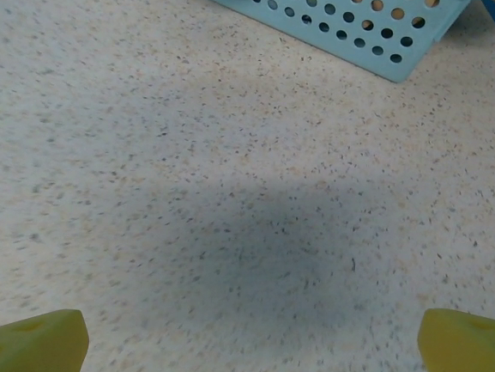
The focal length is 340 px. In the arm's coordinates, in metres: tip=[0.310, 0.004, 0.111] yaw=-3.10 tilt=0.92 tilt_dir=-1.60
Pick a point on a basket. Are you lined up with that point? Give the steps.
Basket: pixel (383, 33)
Spot straight below the gripper: (234, 346)
Error right in the image ≈ 0.103 m
Error up in the image ≈ 0.203 m
Image right, in the arm's axes = (cos(yaw), sin(yaw)) = (cos(-3.10), sin(-3.10)) = (-0.999, -0.042)
Image up, in the arm's axes = (-sin(yaw), cos(yaw)) = (0.042, -0.999)
Move = error right · image right + error up · image up = 0.103 · (-0.999, -0.042) + 0.203 · (0.042, -0.999) = (-0.094, -0.207) m
New position = tip + move = (0.310, 0.004) + (-0.094, -0.207) = (0.216, -0.203) m
Distance to move = √((-0.094)² + (-0.207)²) = 0.227 m
Lined up (within 0.02 m)? 0.227 ≥ 0.02, so no
